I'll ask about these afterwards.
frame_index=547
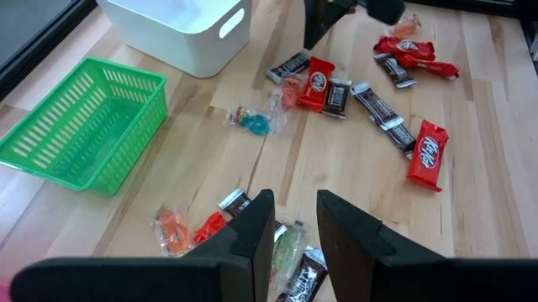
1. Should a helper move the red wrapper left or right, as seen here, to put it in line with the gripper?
Left.
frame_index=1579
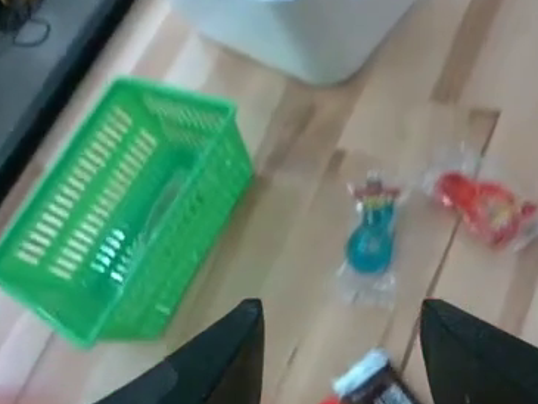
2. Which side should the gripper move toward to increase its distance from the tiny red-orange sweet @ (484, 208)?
Left.
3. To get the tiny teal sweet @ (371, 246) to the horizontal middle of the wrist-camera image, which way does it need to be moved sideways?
Left.
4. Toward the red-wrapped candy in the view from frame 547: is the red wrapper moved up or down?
Up.
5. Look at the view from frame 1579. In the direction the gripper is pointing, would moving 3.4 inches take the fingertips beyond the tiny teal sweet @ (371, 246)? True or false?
False.
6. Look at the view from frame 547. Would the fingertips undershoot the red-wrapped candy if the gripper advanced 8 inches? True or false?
True.
